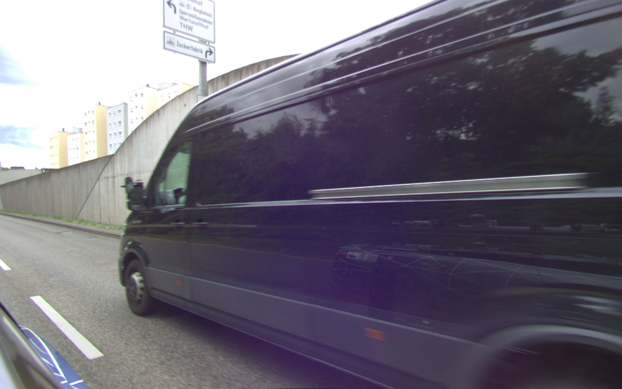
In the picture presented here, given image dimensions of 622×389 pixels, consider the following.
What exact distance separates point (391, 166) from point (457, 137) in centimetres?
38

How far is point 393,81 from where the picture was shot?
6.46 ft

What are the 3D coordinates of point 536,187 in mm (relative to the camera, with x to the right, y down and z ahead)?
(1000, -27, 1404)

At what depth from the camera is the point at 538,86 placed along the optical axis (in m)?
1.45

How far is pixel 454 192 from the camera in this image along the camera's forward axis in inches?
62.7

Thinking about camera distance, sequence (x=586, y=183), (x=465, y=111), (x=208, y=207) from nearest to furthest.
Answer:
1. (x=586, y=183)
2. (x=465, y=111)
3. (x=208, y=207)

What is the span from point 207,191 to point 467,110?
2.51 meters

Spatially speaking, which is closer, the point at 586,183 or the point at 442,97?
the point at 586,183

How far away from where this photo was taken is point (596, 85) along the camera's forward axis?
1.37m

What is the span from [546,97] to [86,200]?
21.2 m

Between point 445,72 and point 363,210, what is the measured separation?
87cm

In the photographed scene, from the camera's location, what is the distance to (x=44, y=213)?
983 inches

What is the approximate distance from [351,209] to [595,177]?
1.16 meters

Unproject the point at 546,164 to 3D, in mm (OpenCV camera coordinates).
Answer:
(1023, -119, 1378)

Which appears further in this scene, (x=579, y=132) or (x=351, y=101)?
(x=351, y=101)

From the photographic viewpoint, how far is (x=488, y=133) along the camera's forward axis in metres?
1.49

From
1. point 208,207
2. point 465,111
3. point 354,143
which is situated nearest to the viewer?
point 465,111

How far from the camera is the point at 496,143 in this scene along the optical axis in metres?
1.52

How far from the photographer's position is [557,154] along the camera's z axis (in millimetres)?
1367

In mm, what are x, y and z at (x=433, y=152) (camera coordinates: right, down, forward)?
(687, -215, 1747)

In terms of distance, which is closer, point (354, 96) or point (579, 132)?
point (579, 132)

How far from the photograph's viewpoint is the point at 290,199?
7.51 ft

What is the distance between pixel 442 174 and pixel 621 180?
0.67 meters
